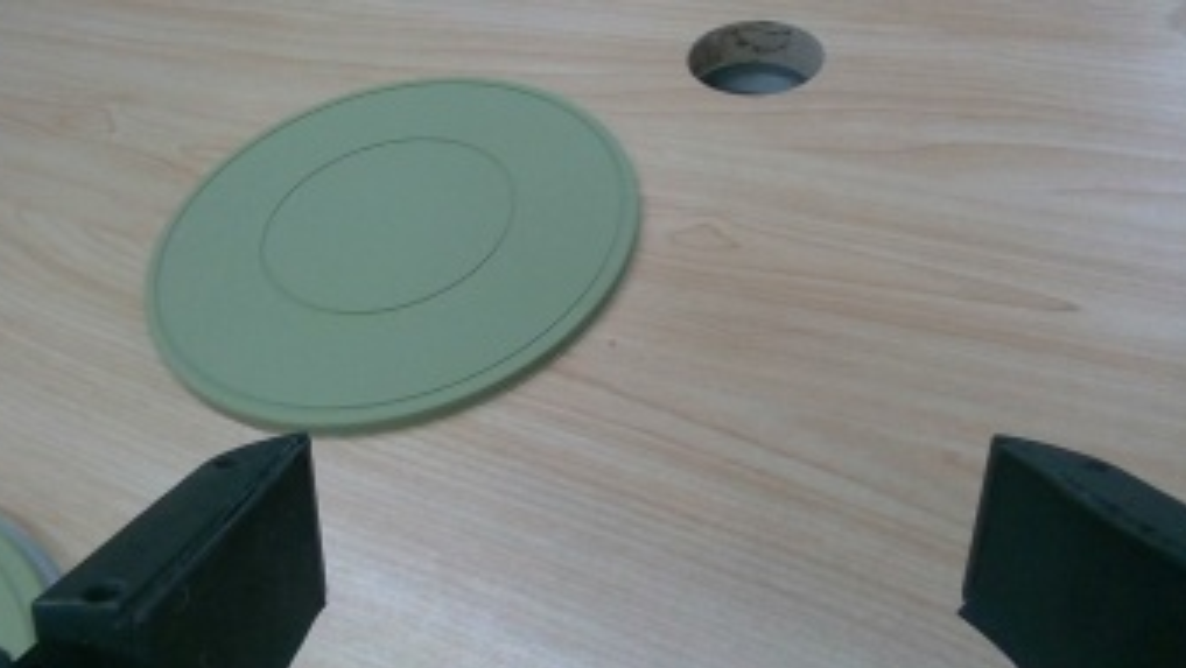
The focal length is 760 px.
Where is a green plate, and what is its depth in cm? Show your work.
Pixel: (393, 253)
Edges: (166, 355), (620, 154)
Size in pixels = sqrt((620 - 166)^2 + (355 - 154)^2) = 497 px
Physical size: about 15.8 cm
Distance = focal length * physical size / size in pixels = 760 * 15.8 / 497 = 24.2 cm
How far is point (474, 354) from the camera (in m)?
0.21
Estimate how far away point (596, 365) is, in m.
0.21
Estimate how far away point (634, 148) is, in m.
0.26
